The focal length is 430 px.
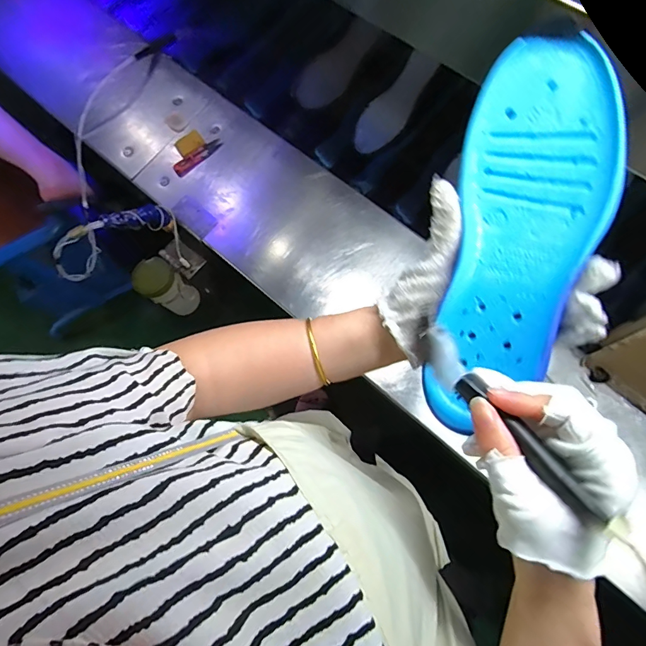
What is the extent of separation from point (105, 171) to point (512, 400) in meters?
1.242

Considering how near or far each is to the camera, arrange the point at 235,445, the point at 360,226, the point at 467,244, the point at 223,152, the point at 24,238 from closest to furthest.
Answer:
the point at 235,445 → the point at 467,244 → the point at 360,226 → the point at 223,152 → the point at 24,238

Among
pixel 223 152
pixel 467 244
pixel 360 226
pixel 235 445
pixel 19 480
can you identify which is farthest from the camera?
pixel 223 152

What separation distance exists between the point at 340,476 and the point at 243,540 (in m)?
0.093

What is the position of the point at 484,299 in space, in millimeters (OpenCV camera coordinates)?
(113, -16, 299)

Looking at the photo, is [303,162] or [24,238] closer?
[303,162]

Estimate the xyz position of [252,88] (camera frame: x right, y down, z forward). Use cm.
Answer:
(-14.9, -49.6, 90.3)

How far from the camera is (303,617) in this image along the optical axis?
0.635 feet

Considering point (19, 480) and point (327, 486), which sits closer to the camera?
point (19, 480)

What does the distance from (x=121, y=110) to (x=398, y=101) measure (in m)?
0.548

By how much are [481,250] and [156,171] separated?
70.3 centimetres

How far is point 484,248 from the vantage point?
11.72 inches

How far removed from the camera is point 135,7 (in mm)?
998

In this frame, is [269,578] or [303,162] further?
[303,162]

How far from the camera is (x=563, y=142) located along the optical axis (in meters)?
0.274

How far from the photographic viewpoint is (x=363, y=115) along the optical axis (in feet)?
2.662

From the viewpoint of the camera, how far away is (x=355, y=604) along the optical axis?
20.1cm

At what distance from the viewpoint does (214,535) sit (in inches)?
7.57

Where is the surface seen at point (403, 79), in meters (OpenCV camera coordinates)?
(0.147, -0.446, 0.782)

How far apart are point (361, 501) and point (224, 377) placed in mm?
149

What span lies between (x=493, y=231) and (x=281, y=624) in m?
0.262

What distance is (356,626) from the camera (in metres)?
0.195

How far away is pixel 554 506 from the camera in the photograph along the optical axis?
224 mm
